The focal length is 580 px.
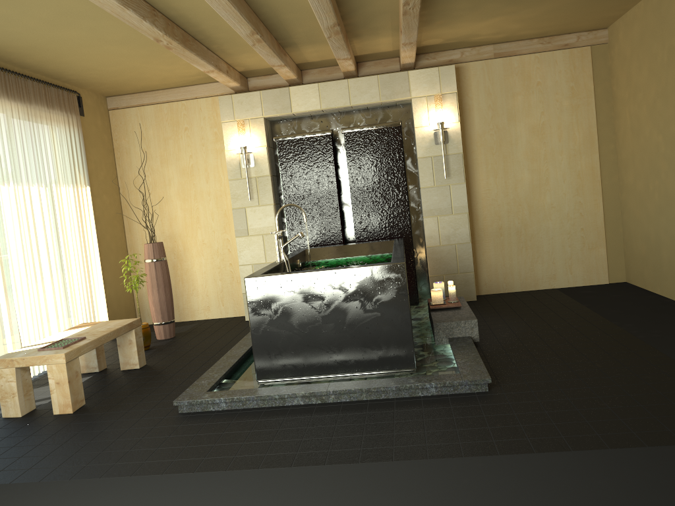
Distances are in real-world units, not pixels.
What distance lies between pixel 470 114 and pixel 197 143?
9.97ft

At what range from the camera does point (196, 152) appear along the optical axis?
6.61 m

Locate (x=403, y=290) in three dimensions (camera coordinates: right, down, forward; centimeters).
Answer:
(43, 30, 376)

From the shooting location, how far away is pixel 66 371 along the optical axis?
3792mm

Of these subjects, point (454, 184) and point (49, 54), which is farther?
point (454, 184)

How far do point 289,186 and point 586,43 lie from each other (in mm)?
3424

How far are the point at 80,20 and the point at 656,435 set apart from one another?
14.2 ft

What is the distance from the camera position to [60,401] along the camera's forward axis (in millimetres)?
3814

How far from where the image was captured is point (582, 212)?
20.4 feet

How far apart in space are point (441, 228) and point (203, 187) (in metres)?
2.71

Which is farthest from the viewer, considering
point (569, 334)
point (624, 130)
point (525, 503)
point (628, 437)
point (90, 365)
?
point (624, 130)

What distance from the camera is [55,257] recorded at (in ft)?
17.5

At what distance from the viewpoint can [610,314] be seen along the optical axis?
4883mm

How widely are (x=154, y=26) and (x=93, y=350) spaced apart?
2617 millimetres

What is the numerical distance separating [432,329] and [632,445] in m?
2.39

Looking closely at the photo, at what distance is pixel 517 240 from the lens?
631 centimetres

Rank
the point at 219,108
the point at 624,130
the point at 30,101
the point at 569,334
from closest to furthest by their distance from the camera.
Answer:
the point at 569,334 → the point at 30,101 → the point at 624,130 → the point at 219,108

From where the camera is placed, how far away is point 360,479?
97.7 inches

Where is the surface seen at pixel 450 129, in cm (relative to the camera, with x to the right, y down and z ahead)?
(115, -117, 597)

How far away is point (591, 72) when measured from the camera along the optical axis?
609cm

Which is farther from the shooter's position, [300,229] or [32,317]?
[300,229]

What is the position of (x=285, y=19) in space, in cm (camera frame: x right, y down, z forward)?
(-41, -178, 463)
